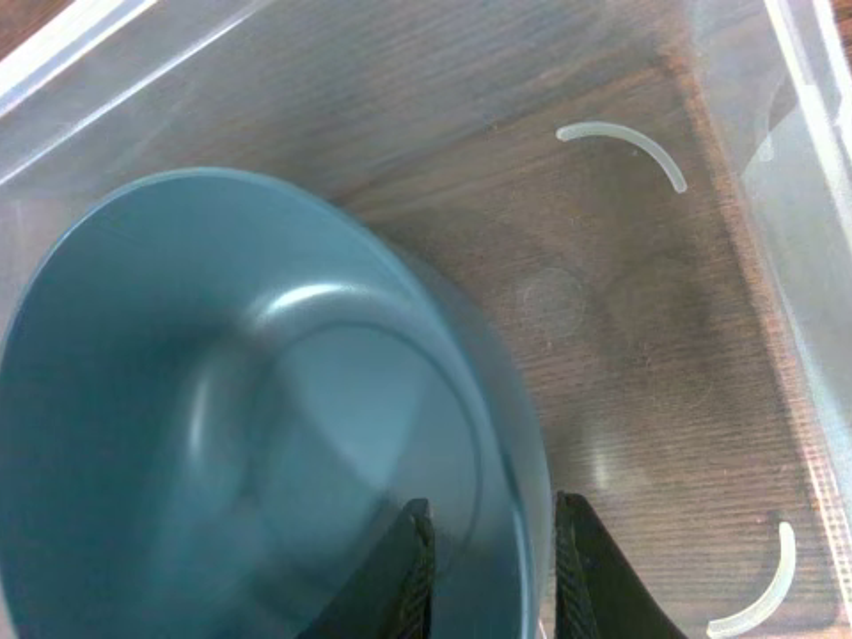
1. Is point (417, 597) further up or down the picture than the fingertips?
down
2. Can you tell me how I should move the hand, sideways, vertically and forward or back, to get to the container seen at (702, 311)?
right by 6.0 centimeters, up by 0.8 centimeters and forward by 7.1 centimeters
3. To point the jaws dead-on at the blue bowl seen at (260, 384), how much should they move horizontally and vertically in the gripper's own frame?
left by 7.2 centimeters and down by 2.8 centimeters
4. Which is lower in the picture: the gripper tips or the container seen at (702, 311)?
the gripper tips
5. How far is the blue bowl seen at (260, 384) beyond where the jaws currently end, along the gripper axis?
about 9.1 centimeters
